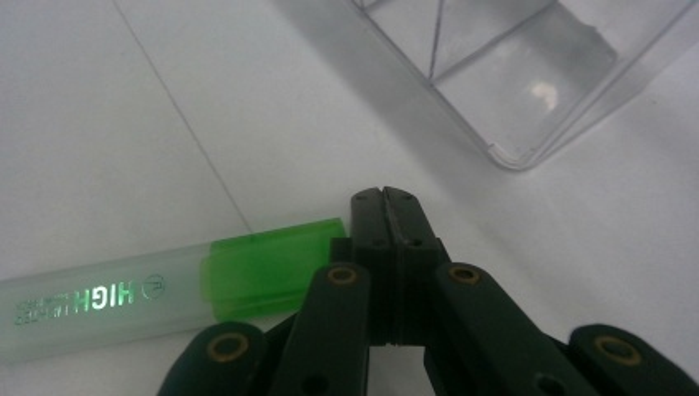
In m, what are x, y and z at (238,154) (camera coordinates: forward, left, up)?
(0.128, 0.039, 0.015)

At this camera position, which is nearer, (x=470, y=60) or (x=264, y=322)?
(x=264, y=322)

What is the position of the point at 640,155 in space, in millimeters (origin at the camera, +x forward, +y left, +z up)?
(111, -91, 13)

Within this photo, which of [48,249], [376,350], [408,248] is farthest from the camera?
[48,249]

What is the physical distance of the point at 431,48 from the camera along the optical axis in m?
0.131

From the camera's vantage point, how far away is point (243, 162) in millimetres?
127

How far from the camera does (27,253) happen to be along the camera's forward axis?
4.96 inches

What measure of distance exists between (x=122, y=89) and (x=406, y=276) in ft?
0.449

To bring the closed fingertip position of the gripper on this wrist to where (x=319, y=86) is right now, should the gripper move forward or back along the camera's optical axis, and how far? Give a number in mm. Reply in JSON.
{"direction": "forward", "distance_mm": 20}

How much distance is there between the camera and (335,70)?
0.133 meters

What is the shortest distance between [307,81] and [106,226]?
0.089 m

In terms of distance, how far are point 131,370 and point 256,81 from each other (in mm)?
106

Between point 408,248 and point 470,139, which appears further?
point 470,139

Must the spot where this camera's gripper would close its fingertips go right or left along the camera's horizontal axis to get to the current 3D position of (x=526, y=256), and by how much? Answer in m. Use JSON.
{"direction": "right", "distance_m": 0.044}

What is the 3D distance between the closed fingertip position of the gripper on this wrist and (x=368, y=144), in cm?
2.7

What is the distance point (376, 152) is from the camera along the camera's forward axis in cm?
12.2

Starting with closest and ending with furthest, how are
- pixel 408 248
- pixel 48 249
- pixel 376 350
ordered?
pixel 408 248
pixel 376 350
pixel 48 249

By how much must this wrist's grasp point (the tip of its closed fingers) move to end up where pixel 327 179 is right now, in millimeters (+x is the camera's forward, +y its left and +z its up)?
(9, 16, 13)

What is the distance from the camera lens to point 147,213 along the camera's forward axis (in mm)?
125

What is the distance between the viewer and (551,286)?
0.103 metres

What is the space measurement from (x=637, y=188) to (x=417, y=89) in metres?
0.075

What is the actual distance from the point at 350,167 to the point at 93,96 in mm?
110

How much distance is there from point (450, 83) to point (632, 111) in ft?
0.191

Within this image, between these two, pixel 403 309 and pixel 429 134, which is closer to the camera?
pixel 403 309

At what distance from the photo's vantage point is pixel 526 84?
0.122 m

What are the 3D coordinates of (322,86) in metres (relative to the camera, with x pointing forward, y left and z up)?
(0.132, 0.010, 0.041)

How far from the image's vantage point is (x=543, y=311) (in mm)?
102
